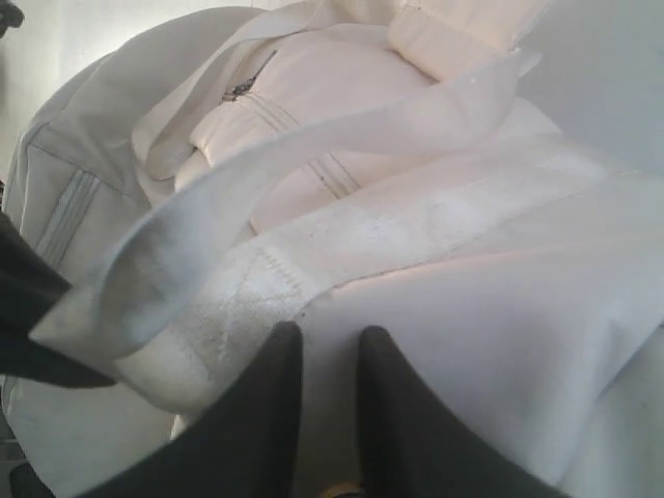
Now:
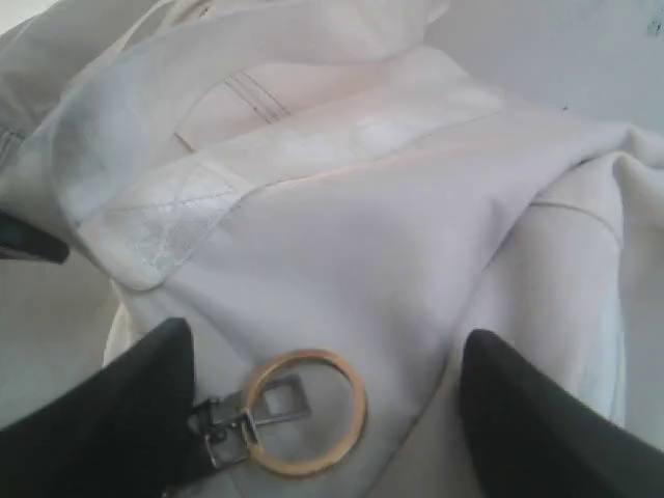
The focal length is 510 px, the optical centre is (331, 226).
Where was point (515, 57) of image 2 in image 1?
[611, 108]
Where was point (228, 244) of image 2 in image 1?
hidden
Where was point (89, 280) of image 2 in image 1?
hidden
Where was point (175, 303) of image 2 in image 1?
hidden
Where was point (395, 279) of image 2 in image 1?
[479, 418]
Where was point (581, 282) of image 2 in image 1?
out of view
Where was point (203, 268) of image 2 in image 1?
hidden
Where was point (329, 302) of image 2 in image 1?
hidden
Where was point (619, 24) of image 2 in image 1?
out of view
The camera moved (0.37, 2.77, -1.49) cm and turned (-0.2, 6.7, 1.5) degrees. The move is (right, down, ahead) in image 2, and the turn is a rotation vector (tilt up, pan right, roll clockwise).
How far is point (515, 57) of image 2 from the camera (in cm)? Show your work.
Match in image 1: (611, 108)
Lens distortion: small
With the camera's turn undone = (611, 108) rotated by (0.2, -6.7, -1.5) degrees = (535, 106)
Parallax in y = 106 - 57 = 49 px
Pixels from centre = 106 - 226 = -120 px
Depth = (focal length * move down - pixels from centre * move ahead) / parallax = (510 * 2.77 - (-120) * (-1.49)) / 49 = (1412.7 - 178.8) / 49 = 1233.9 / 49 = 25.2 cm
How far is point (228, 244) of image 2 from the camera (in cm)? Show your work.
Match in image 1: hidden, so can't triangulate
Depth: about 14.3 cm
